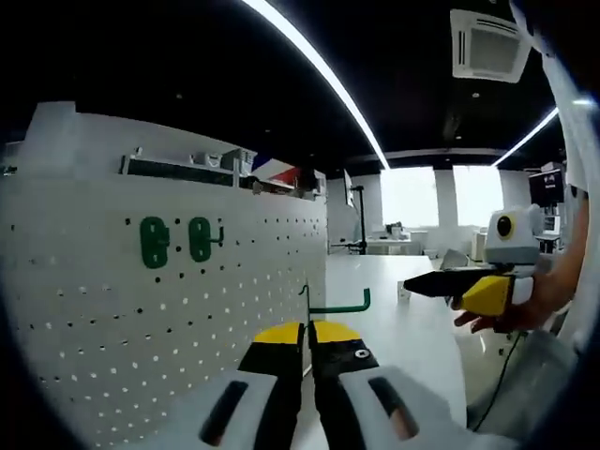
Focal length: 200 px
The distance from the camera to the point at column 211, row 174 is 2.48 m.
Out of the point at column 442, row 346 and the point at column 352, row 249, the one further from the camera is the point at column 352, row 249.
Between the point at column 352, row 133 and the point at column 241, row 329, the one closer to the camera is the point at column 241, row 329.
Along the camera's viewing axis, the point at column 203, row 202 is 0.18 m out.
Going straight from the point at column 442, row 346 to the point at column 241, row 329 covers 0.50 m.
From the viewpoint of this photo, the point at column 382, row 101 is 2.47 m away.
